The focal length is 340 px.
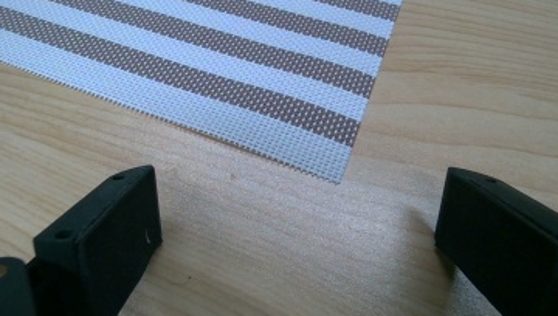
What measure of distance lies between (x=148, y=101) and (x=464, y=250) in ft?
0.362

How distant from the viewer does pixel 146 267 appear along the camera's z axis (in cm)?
8.6

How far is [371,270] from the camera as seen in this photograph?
0.319 ft

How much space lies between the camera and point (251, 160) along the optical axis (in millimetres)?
113

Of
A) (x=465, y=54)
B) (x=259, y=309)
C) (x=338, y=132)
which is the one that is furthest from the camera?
(x=465, y=54)

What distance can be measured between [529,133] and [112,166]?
14.6 cm

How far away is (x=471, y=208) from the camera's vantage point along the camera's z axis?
0.075 meters

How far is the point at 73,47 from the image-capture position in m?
0.136

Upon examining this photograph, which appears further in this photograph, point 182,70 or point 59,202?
point 182,70

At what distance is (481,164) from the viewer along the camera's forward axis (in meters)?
0.116

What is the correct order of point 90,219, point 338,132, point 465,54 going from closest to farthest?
point 90,219, point 338,132, point 465,54

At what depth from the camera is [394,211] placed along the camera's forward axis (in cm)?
10.7

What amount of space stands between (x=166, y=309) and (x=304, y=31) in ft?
0.382

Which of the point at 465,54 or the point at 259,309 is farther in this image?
the point at 465,54

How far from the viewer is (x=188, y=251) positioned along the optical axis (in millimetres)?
98

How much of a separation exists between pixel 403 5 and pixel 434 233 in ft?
0.349

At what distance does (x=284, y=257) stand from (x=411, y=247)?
38 millimetres

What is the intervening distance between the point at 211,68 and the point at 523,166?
0.117 meters

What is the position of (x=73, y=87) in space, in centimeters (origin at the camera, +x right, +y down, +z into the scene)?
(-7.8, -2.7, 12.6)

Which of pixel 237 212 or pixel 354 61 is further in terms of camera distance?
pixel 354 61

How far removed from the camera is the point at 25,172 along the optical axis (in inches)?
4.27

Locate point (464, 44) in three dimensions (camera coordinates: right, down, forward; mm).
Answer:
(78, -48, 144)

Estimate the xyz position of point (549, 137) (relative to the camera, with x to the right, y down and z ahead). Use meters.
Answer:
(0.096, -0.007, 0.122)
